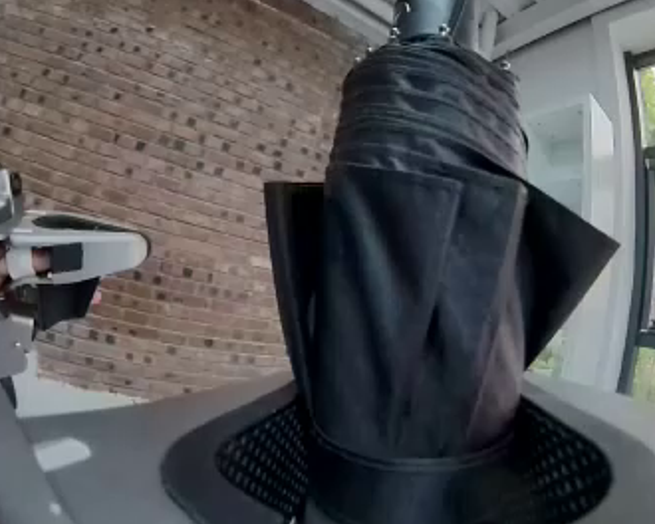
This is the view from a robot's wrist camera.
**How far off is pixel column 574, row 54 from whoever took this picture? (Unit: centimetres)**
93.8

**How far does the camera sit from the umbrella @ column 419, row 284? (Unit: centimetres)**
6.8

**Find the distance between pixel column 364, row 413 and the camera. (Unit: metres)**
0.077

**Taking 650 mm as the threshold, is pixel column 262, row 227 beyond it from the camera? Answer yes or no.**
yes

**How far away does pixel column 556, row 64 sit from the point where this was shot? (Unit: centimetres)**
104.0

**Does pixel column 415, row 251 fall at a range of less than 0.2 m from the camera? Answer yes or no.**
yes

